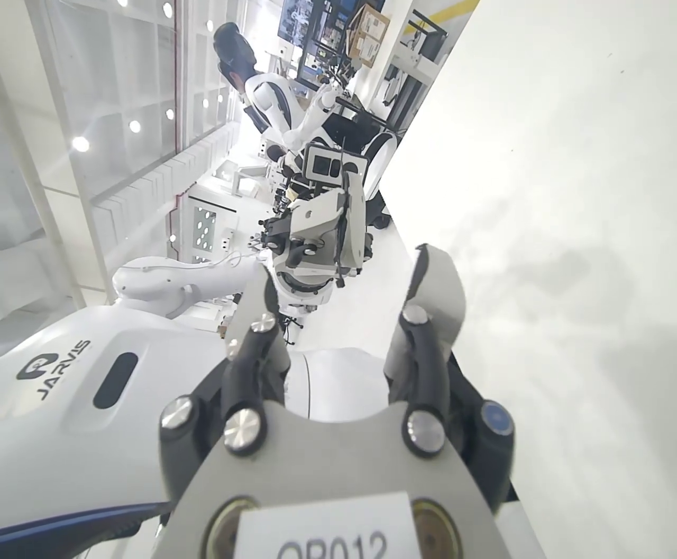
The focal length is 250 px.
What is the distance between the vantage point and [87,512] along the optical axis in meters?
0.23

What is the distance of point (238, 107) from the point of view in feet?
16.46

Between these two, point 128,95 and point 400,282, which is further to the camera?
point 128,95

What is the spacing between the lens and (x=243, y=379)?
70 millimetres

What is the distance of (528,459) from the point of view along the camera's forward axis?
18.4cm

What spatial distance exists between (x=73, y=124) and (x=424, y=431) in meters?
4.75

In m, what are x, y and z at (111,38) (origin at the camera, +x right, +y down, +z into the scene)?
(-2.983, -2.929, 2.953)

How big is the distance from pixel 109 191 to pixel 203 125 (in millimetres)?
2345

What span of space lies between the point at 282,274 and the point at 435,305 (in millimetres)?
200

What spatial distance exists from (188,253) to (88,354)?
5858 mm

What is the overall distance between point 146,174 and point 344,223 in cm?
526.6

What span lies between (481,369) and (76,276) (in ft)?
17.26

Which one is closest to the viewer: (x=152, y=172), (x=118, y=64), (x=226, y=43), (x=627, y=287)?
(x=627, y=287)

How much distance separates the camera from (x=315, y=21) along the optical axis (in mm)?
2413

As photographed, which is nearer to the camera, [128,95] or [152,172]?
[128,95]

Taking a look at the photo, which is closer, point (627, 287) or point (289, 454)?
point (289, 454)

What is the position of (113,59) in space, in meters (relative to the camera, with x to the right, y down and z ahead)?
(-3.051, -2.746, 3.055)

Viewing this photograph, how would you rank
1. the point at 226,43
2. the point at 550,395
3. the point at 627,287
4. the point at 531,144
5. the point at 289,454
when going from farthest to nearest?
the point at 226,43, the point at 531,144, the point at 550,395, the point at 627,287, the point at 289,454

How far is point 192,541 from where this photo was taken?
0.04m

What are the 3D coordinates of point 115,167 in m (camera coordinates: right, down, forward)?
(-3.507, -1.541, 3.575)

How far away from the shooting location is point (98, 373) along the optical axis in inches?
11.11

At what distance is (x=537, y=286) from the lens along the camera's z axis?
0.701 ft

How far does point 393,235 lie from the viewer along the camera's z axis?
2.03 metres
